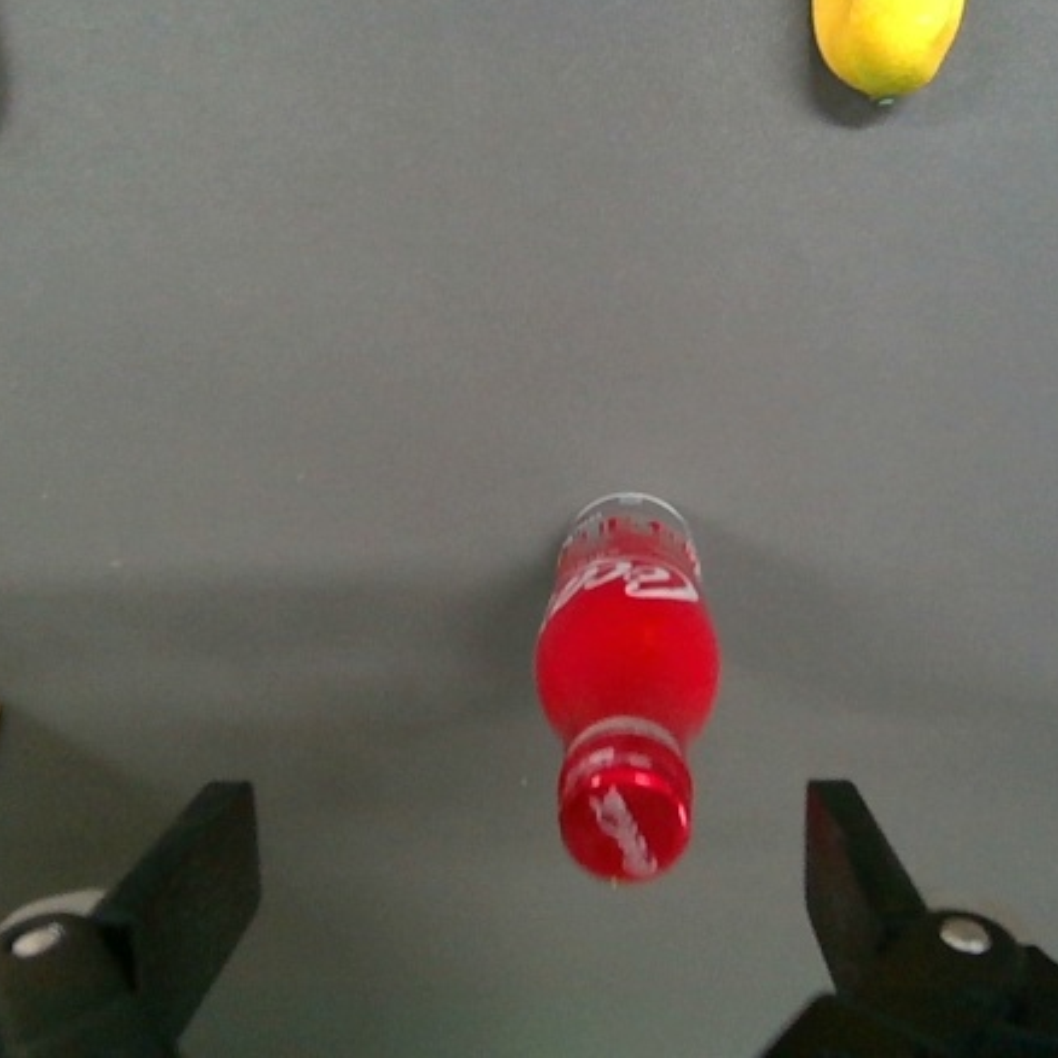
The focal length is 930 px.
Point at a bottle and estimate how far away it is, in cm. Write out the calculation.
Position in the image: (629, 646)
Endpoints: (537, 687), (716, 687)
Size in the image = 716 - 537 = 179 px
Actual size ≈ 4.6 cm
Depth = focal length · actual size / size in the image = 930 · 4.6 / 179 = 23.9 cm
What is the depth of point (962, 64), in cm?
32.5
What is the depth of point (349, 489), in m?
0.365
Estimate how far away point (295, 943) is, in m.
0.407
